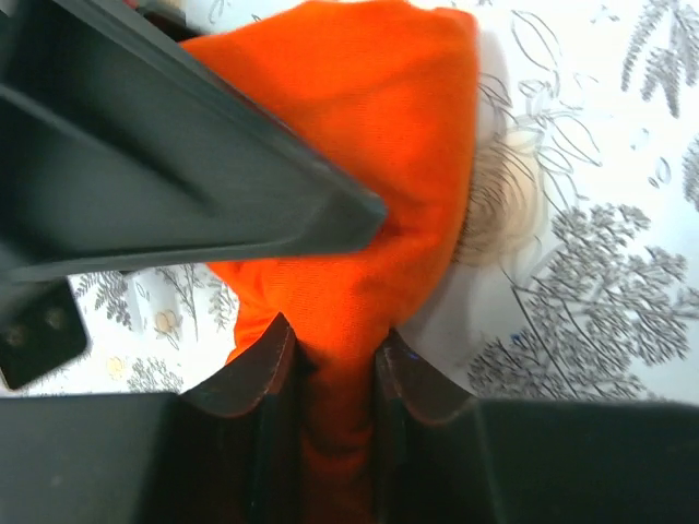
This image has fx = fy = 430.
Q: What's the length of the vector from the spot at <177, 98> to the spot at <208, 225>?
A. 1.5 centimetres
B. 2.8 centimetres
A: B. 2.8 centimetres
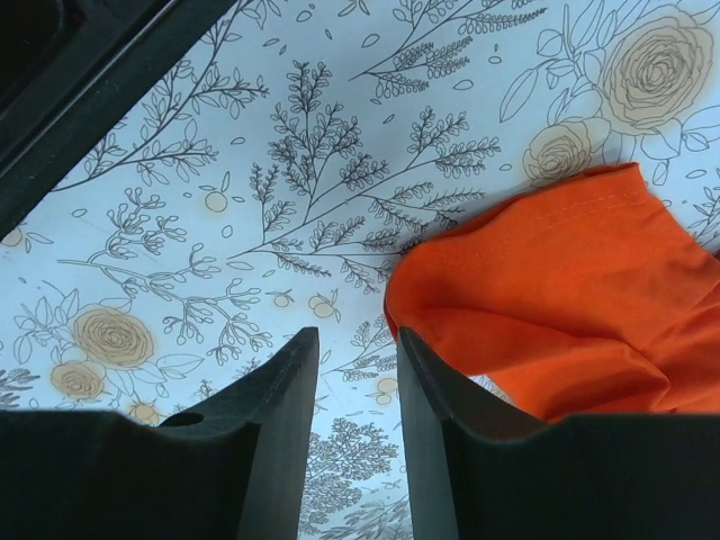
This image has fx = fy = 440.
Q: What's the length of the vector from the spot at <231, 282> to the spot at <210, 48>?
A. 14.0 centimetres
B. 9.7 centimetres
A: B. 9.7 centimetres
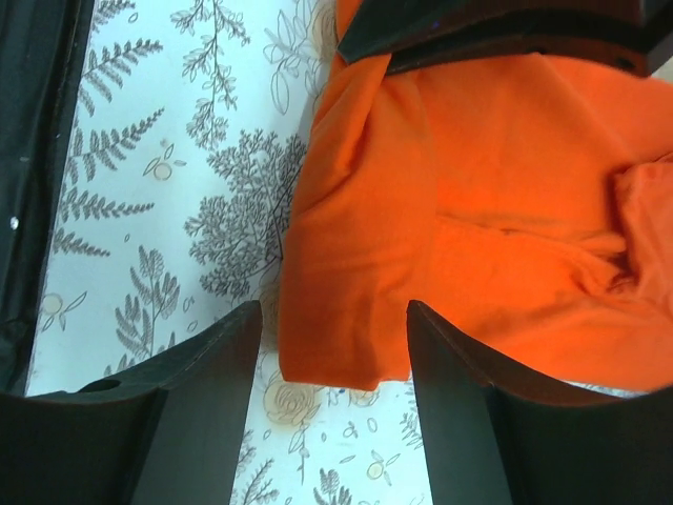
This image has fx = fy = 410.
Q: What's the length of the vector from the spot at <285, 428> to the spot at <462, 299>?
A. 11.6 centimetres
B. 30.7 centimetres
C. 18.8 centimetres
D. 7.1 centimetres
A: A. 11.6 centimetres
